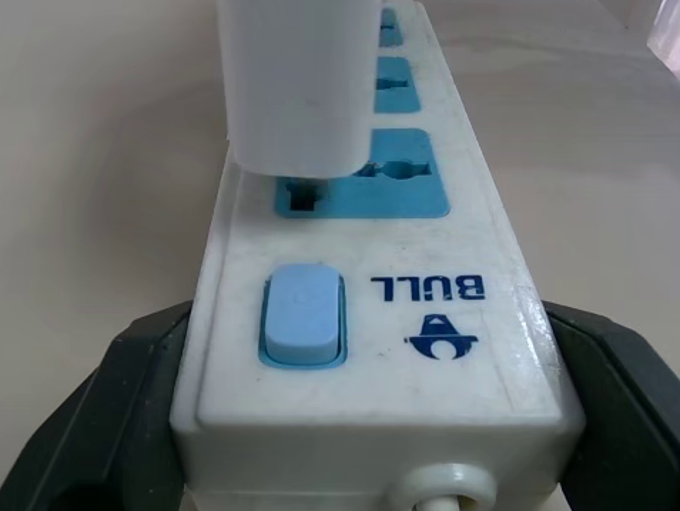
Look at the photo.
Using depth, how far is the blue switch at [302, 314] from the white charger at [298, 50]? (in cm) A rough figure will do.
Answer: 4
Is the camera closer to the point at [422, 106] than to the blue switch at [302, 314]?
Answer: No
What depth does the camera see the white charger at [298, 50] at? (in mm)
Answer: 68
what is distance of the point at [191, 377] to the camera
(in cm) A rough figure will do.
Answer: 8
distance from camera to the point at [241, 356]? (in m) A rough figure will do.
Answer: 0.08
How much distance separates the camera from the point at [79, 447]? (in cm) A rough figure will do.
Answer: 6
